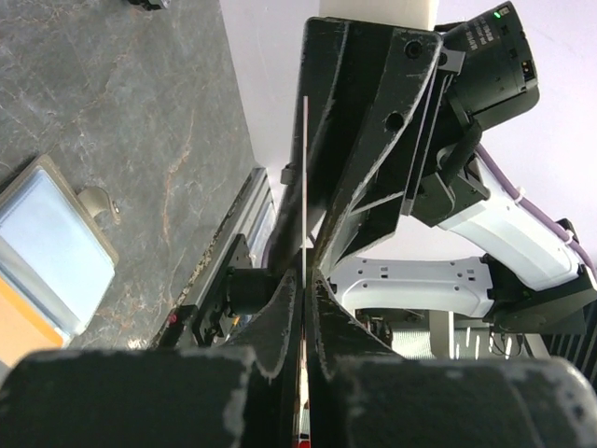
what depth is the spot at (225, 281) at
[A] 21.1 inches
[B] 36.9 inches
[A] 21.1 inches
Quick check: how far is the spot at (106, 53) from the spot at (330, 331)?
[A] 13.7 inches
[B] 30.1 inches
[A] 13.7 inches
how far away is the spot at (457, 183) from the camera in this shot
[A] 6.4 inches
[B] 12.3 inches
[B] 12.3 inches
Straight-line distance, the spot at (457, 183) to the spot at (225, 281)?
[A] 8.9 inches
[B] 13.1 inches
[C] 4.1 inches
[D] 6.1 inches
[B] 13.1 inches
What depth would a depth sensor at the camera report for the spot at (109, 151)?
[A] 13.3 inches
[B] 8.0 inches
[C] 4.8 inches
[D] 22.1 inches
[A] 13.3 inches
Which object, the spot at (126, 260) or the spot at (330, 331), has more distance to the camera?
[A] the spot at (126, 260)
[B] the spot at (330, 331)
[A] the spot at (126, 260)
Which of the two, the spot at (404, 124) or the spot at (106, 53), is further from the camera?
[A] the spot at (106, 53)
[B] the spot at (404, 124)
[A] the spot at (106, 53)
